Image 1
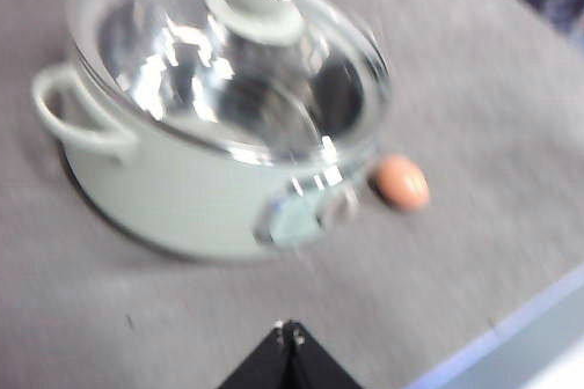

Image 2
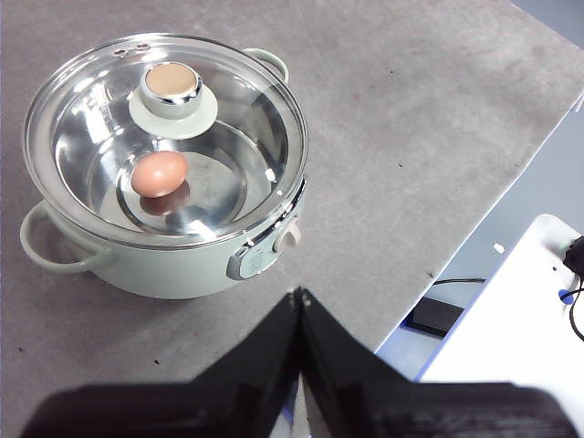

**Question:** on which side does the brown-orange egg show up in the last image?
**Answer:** left

